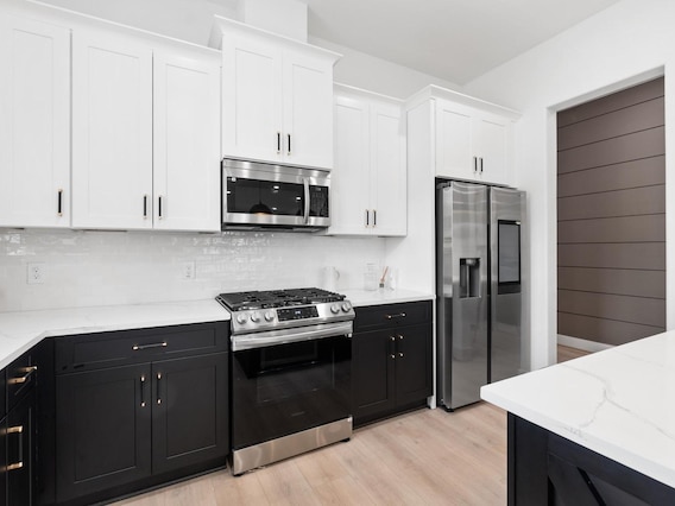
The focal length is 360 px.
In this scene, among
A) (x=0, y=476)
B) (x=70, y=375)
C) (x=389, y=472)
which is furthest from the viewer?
(x=389, y=472)

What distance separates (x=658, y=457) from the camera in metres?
0.63

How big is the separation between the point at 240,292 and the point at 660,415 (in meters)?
2.37

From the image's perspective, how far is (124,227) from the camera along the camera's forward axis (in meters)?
2.14

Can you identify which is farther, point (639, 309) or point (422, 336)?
point (639, 309)

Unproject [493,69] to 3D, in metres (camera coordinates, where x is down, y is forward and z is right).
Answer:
(-1.90, 3.76, 1.62)

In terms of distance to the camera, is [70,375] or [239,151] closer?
[70,375]

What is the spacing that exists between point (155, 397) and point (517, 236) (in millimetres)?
3035

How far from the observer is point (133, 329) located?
6.11ft

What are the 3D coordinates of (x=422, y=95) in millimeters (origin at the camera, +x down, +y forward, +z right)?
(-1314, 3029, 709)

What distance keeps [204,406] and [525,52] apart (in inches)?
157

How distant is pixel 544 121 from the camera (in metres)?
3.25

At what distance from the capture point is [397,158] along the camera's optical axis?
3.21 metres

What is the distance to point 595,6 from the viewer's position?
2.81m

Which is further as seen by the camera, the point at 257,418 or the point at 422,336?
the point at 422,336

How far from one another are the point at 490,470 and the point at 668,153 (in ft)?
7.93

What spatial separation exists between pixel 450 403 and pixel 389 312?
91cm

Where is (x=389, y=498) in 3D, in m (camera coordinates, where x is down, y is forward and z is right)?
(1.29, 1.91, 0.27)

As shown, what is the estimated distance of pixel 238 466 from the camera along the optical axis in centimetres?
208

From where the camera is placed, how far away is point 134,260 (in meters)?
2.46

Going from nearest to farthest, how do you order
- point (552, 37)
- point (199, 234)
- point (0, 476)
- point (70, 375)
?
point (0, 476), point (70, 375), point (199, 234), point (552, 37)

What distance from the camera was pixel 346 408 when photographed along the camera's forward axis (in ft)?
8.07

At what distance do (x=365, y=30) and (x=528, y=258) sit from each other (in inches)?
98.1
